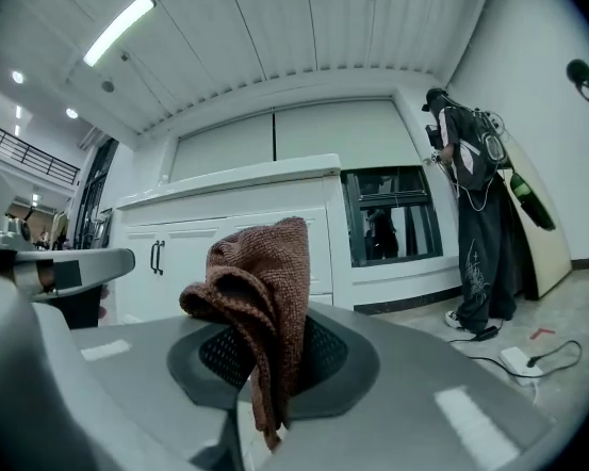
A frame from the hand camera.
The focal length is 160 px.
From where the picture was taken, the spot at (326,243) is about 0.413 m away.
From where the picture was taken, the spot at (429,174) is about 1.389 m away.
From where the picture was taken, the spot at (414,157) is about 1.461 m away.
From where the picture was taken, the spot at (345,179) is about 1.630 m away.
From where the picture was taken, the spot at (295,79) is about 1.531 m away.
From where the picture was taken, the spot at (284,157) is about 1.708 m away.
